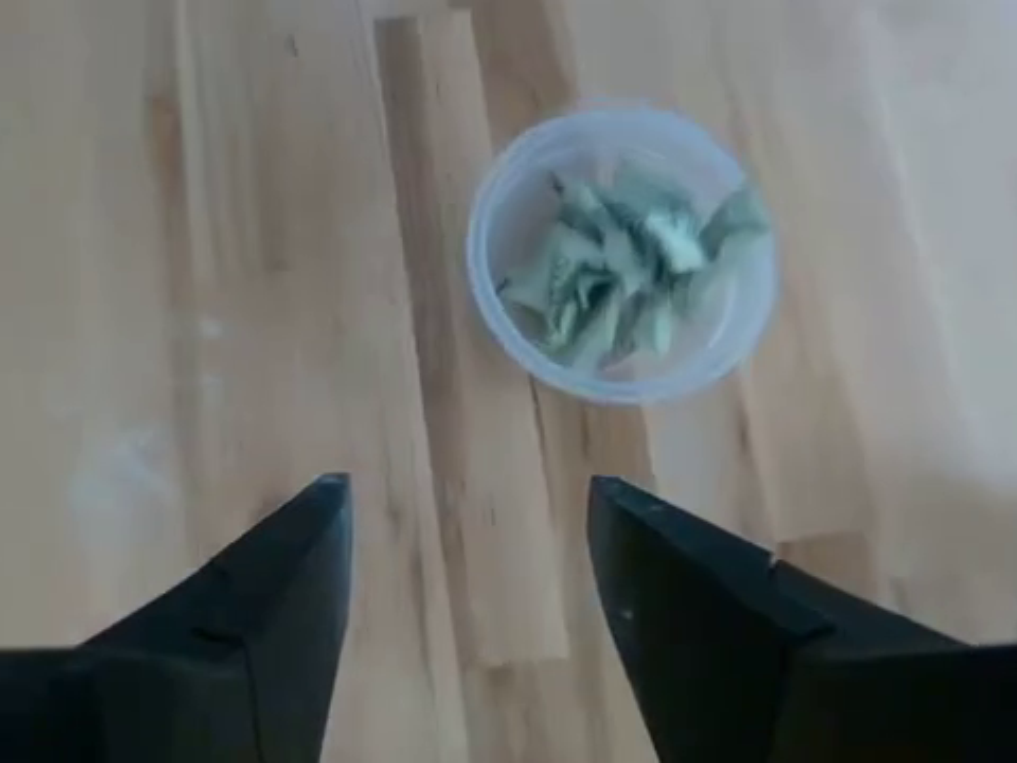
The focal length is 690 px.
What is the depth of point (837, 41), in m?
0.316
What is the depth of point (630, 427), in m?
0.278
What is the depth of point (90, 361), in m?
0.276
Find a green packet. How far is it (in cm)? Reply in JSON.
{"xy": [636, 261], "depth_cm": 25.5}
